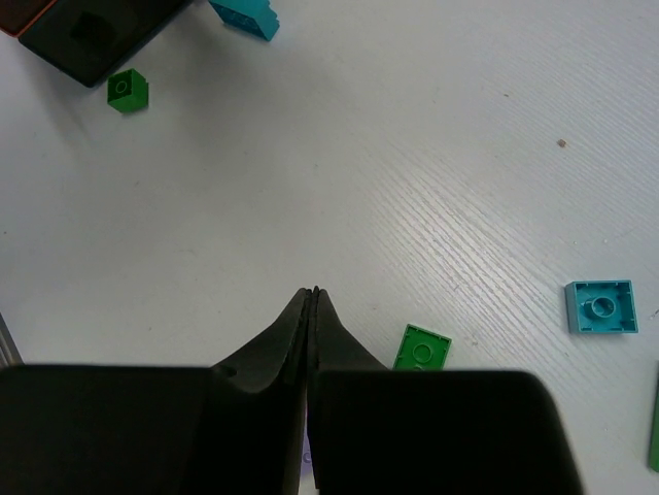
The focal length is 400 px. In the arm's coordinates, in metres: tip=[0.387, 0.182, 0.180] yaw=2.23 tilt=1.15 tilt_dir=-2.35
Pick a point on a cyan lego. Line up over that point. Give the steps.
Cyan lego: at (600, 304)
Going straight down, the gripper lands at: (381, 327)
Gap right in the picture ≈ 0.145 m
Gap up in the picture ≈ 0.012 m
Picture right, in the arm's axes = (cos(yaw), sin(yaw)) = (cos(2.23), sin(2.23)) = (-0.612, 0.790)
Picture up, in the arm's axes = (-sin(yaw), cos(yaw)) = (-0.790, -0.612)
Move = gap right * picture right + gap up * picture up = 0.145 * (-0.612, 0.790) + 0.012 * (-0.790, -0.612) = (-0.098, 0.107) m
Goal = tip + move = (0.387, 0.182) + (-0.098, 0.107) = (0.289, 0.289) m
Length of the move = sqrt((-0.098)^2 + 0.107^2) = 0.145 m
Lined up to begin with (within 0.02 m)? 0.145 >= 0.02, so no
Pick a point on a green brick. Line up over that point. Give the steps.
Green brick: at (424, 350)
Going straight down, the gripper lands at: (381, 327)
Gap right in the picture ≈ 0.031 m
Gap up in the picture ≈ -0.017 m
Picture right, in the arm's axes = (cos(yaw), sin(yaw)) = (cos(2.23), sin(2.23)) = (-0.612, 0.790)
Picture up, in the arm's axes = (-sin(yaw), cos(yaw)) = (-0.790, -0.612)
Move = gap right * picture right + gap up * picture up = 0.031 * (-0.612, 0.790) + (-0.017) * (-0.790, -0.612) = (-0.006, 0.035) m
Goal = tip + move = (0.387, 0.182) + (-0.006, 0.035) = (0.381, 0.217) m
Length of the move = sqrt((-0.006)^2 + 0.035^2) = 0.036 m
Lined up to begin with (within 0.02 m)? 0.036 >= 0.02, so no
